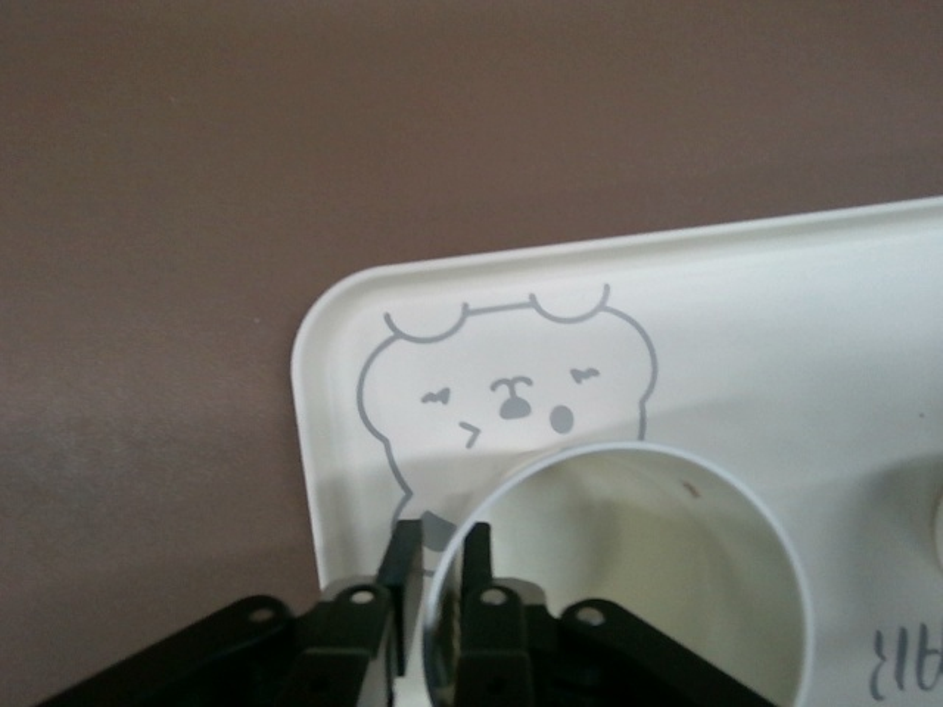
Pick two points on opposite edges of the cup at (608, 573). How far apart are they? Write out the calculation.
Physical size: about 9.6 cm
Edges: (433, 574), (801, 573)
Apparent size = sqrt((801 - 433)^2 + (574 - 573)^2) = 368 px
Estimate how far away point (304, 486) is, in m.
0.19
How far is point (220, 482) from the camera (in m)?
0.19
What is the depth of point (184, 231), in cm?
19.3
